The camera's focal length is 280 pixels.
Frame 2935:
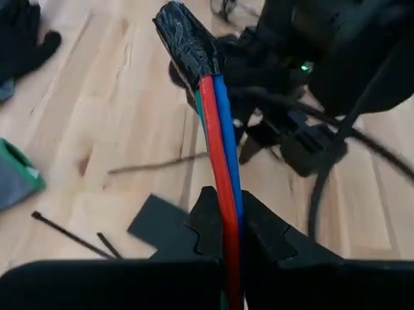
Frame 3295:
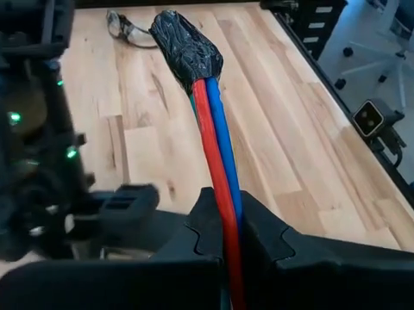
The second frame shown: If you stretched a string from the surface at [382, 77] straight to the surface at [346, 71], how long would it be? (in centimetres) 25.8 cm
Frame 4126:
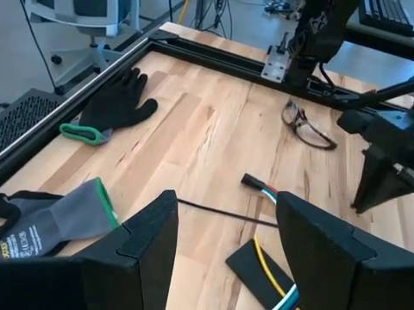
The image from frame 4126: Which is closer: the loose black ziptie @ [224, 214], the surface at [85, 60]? the loose black ziptie @ [224, 214]
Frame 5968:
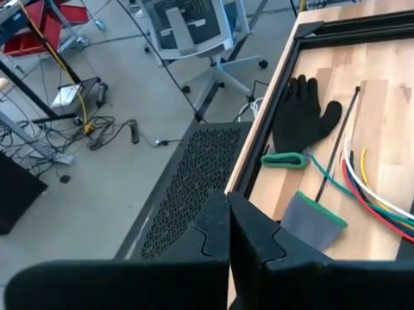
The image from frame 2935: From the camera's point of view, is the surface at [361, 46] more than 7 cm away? yes
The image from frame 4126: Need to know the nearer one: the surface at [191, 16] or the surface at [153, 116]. the surface at [153, 116]
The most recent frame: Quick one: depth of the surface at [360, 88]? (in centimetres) 52.0 cm
